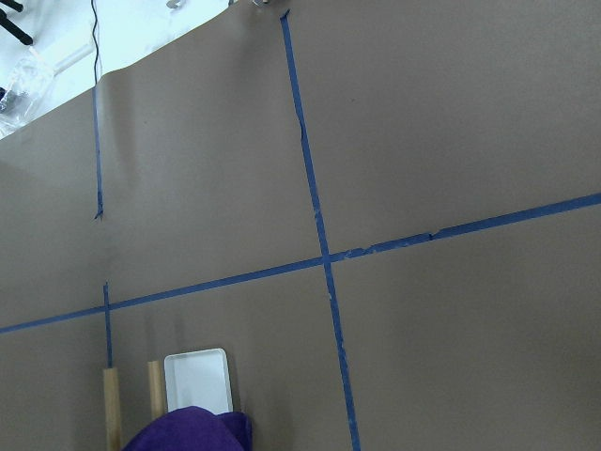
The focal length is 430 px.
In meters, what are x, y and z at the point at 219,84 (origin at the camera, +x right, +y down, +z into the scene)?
(-0.123, -0.209, 0.649)

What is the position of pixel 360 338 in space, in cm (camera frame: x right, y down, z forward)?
(6.7, 13.2, 50.0)

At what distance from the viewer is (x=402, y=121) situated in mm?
507

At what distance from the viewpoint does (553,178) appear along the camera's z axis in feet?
1.40

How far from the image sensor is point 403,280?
0.48 m

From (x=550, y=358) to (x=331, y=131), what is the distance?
345 millimetres

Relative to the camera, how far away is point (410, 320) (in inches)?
18.72

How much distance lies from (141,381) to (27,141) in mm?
561

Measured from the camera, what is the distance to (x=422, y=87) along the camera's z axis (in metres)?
0.50

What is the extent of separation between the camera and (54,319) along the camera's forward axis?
0.77 meters

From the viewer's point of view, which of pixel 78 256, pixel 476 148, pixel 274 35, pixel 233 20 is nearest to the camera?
pixel 476 148

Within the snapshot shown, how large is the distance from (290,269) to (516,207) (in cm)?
27.0

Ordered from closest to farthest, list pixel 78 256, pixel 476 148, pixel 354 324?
pixel 476 148, pixel 354 324, pixel 78 256

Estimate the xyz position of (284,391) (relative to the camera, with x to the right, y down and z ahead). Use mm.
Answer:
(-22, 208, 540)

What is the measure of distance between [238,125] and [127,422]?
479 millimetres

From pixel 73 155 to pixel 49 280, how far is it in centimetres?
23.4

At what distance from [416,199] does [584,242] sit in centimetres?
16.5

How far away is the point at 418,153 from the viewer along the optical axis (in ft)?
1.62

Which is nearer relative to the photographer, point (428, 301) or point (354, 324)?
point (428, 301)

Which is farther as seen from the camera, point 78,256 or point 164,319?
point 78,256

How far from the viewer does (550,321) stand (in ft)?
1.35

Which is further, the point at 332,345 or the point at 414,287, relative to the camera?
the point at 332,345

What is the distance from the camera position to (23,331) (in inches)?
32.09
